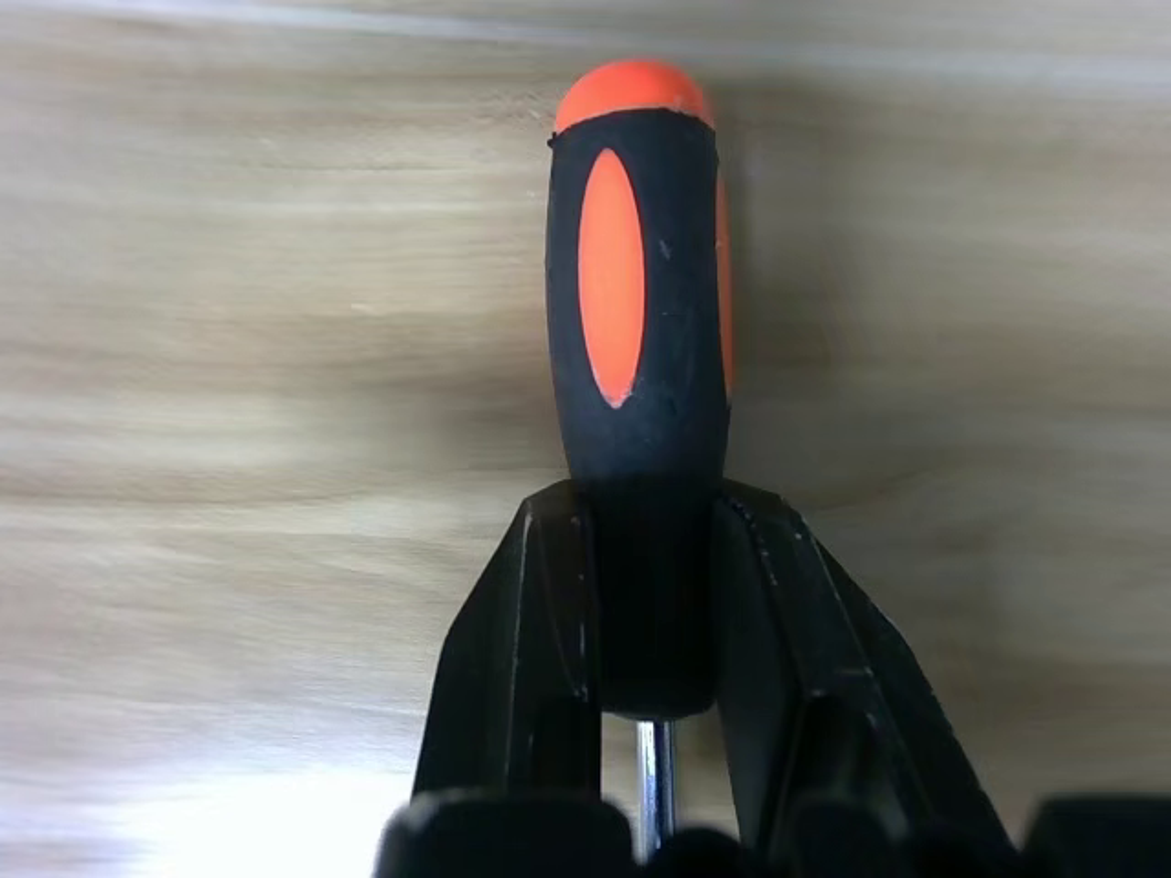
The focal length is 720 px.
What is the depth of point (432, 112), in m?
0.12
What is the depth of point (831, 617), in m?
0.07
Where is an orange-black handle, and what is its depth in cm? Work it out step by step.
Pixel: (635, 246)
Endpoints: (632, 61), (648, 715)
Size in pixels = sqrt((648 - 632)**2 + (715 - 61)**2) = 654 px
True size ~ 8.1 cm
Depth = focal length * true size / size in pixels = 720 * 8.1 / 654 = 8.9 cm
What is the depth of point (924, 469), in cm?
11.2
